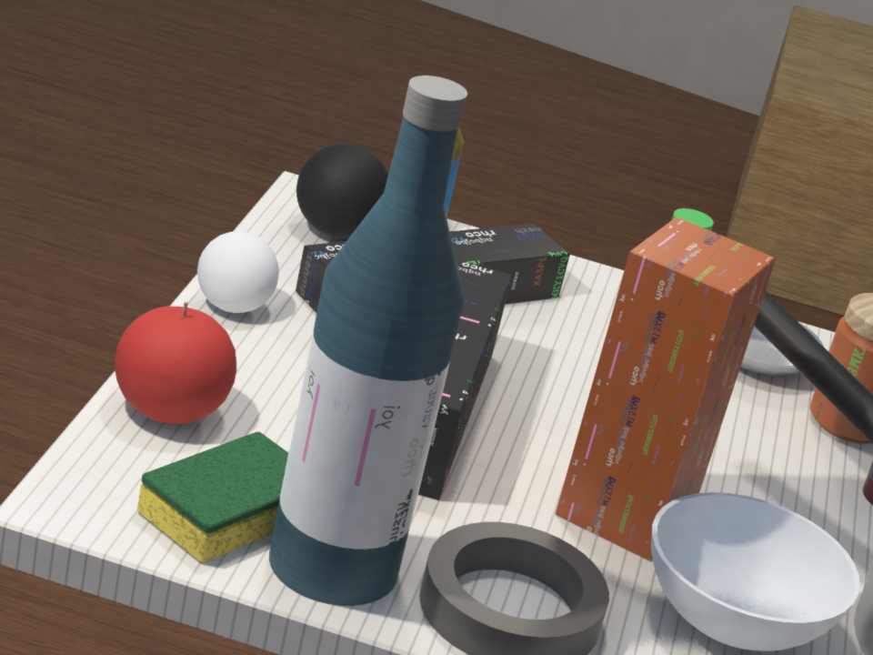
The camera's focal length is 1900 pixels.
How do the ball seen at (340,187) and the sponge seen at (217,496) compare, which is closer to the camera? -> sponge
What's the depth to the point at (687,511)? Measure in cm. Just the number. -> 115.8
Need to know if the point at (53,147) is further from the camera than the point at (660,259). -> Yes
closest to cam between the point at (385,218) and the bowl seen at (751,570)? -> point at (385,218)
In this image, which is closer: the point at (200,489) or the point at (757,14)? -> point at (200,489)
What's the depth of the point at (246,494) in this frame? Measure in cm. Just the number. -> 109.8
